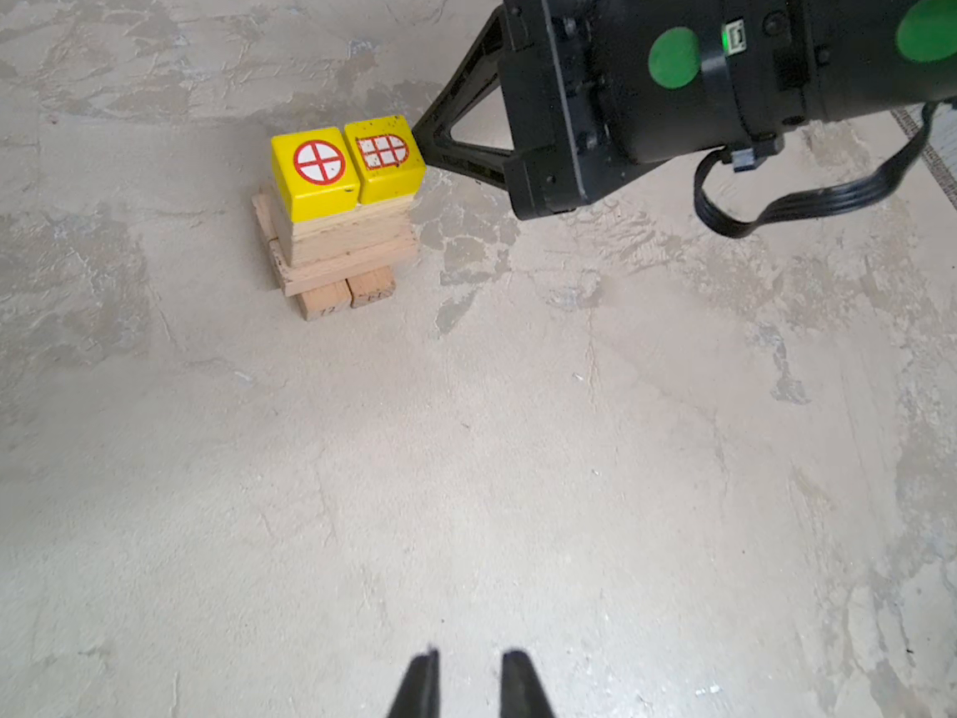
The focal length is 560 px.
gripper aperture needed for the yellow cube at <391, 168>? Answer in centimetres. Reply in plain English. The breadth of the yellow cube at <391, 168> is about 2.8 centimetres.
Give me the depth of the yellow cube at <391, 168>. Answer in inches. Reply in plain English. Measured from the camera, the yellow cube at <391, 168> is 9.6 inches away.
